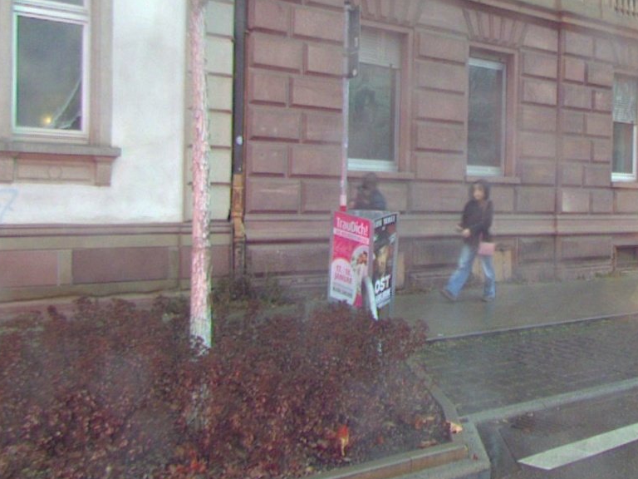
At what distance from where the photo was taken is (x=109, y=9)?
30.2ft

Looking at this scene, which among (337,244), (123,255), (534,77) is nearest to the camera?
(337,244)

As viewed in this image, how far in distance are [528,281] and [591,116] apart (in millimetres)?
3218

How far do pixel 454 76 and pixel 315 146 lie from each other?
9.12 feet

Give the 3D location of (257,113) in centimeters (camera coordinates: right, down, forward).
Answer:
(-73, -149, 1021)

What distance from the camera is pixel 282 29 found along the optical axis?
10349 mm

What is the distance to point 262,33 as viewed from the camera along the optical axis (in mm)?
10187

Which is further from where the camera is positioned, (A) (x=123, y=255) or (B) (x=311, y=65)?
(B) (x=311, y=65)

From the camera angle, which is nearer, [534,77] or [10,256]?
[10,256]

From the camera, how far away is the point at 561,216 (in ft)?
44.6

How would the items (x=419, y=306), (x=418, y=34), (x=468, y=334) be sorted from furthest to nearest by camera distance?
(x=418, y=34) > (x=419, y=306) > (x=468, y=334)

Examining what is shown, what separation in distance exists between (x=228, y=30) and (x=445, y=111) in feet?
11.9

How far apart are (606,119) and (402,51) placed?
4613 mm

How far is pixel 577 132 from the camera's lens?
13740 millimetres

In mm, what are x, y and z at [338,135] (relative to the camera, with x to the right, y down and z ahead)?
(275, -1330, 10896)

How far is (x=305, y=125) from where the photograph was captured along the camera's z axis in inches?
419

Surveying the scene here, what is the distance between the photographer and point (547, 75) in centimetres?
1341

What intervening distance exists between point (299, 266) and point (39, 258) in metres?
3.16

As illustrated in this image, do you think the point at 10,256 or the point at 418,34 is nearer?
the point at 10,256

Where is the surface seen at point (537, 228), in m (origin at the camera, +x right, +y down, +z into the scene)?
(3.59, -0.17, 13.21)

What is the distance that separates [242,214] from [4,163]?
2.71 meters

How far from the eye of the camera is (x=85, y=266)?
9.19 m

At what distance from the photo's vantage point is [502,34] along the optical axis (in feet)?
41.6
